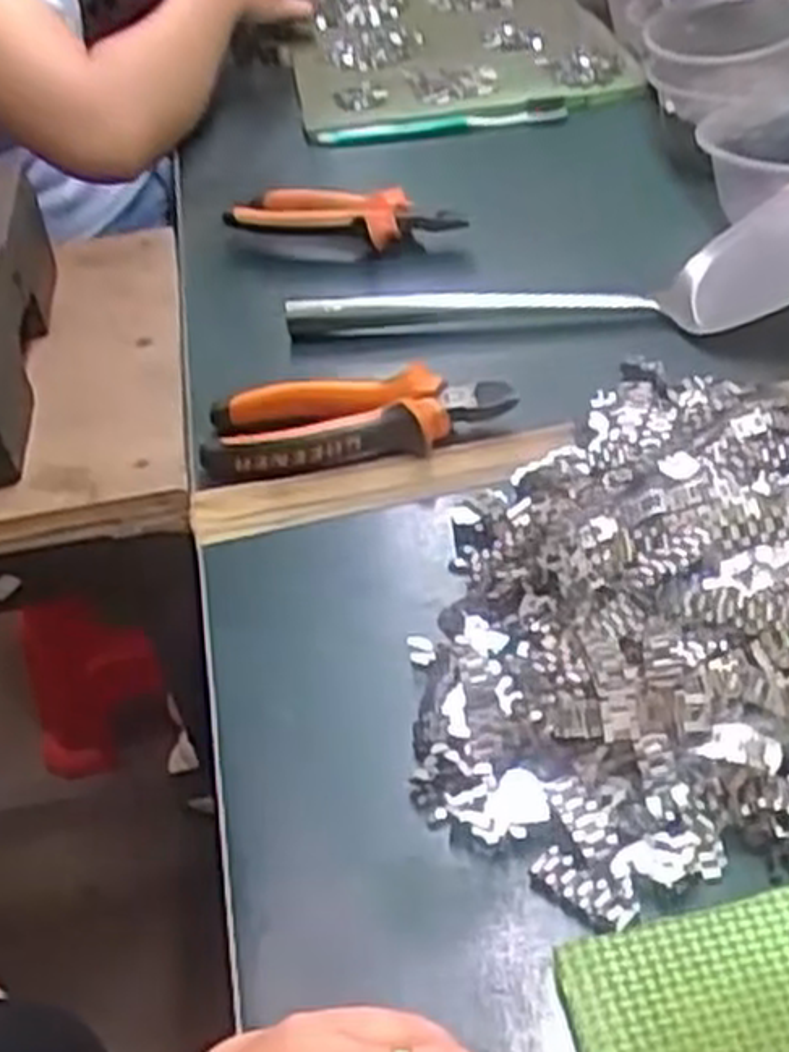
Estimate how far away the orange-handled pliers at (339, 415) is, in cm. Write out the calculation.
Edges: (200, 448), (517, 397)
Actual span across the view ≈ 15.6 cm
Span in the image = √((517 − 200)² + (448 − 397)²) = 321 px
Focal length ≈ 1210 px
Distance from the camera = focal length × actual span ÷ span in the image = 1210 × 15.6 ÷ 321 = 58.8 cm
